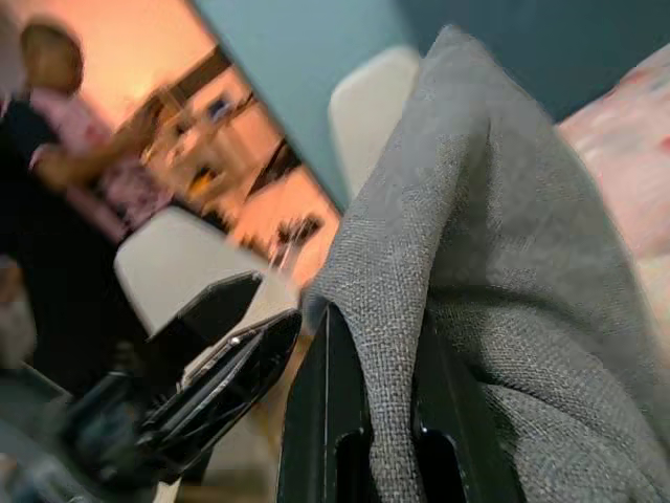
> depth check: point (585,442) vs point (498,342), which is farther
point (498,342)
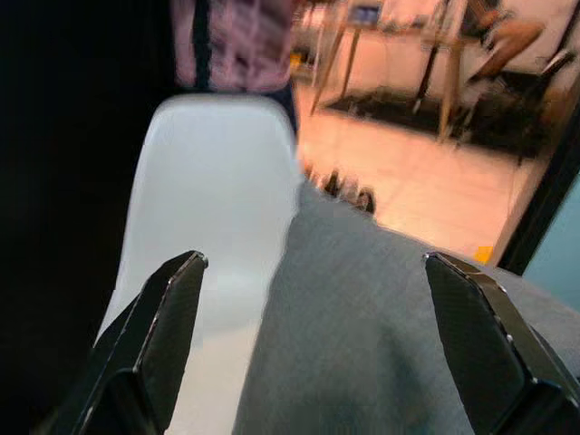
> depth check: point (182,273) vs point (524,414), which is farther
point (182,273)
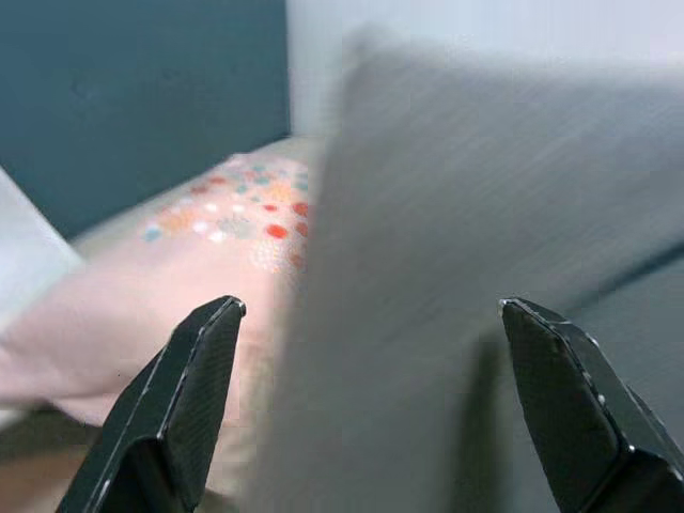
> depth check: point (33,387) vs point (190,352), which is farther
point (33,387)
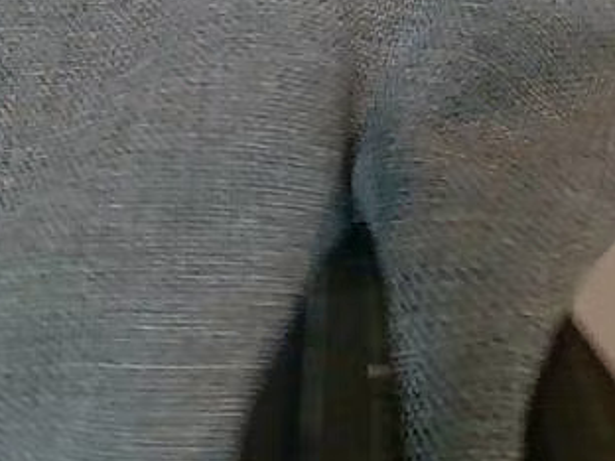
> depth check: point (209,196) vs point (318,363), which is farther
point (209,196)
